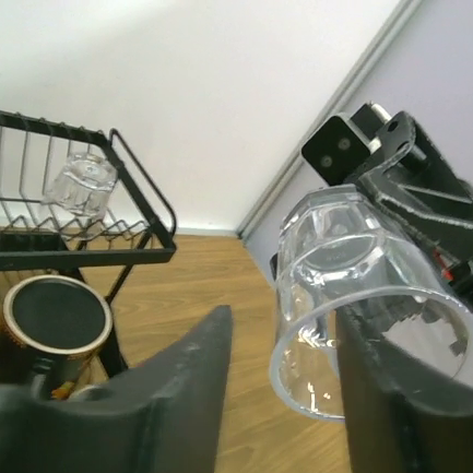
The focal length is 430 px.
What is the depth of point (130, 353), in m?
0.618
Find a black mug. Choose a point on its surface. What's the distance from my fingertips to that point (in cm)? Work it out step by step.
Where the fingertips would meet: at (279, 313), depth ≈ 14.9 cm
Black mug: at (51, 328), depth ≈ 41.8 cm
Forward = object depth − fingertip depth = 41.8 − 14.9 = 26.9 cm
Right of the fingertips ≈ -22.9 cm
Down from the fingertips ≈ 4.7 cm
Total distance = √(forward² + right² + down²) = √(26.9² + (-22.9)² + 4.7²) = 35.6 cm
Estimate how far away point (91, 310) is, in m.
0.459
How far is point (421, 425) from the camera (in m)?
0.059
